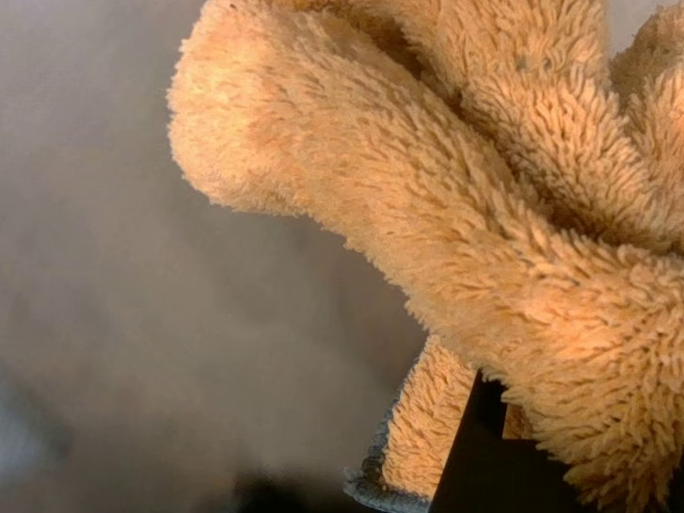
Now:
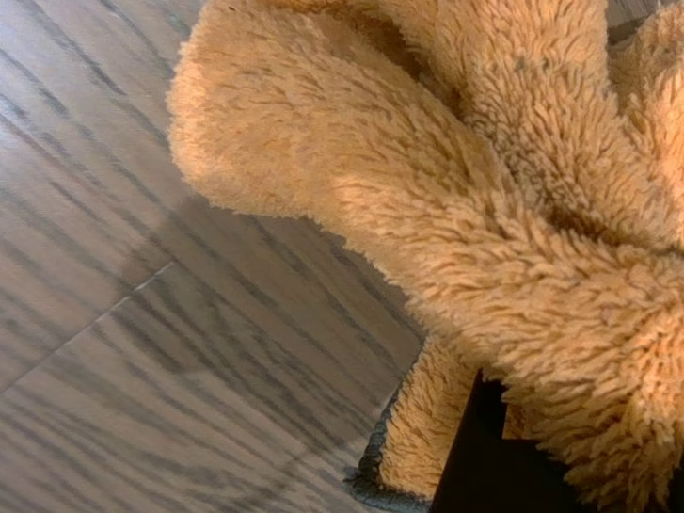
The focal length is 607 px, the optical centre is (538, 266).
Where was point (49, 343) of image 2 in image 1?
out of view
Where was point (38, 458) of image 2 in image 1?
out of view
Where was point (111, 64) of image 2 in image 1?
out of view
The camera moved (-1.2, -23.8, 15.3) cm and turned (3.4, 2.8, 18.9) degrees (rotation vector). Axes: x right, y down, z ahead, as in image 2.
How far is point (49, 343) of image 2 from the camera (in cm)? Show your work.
In image 1: out of view, so can't triangulate
Estimated depth ≈ 14.1 cm
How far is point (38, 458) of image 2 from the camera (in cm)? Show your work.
In image 1: out of view, so can't triangulate
Estimated depth ≈ 15.2 cm
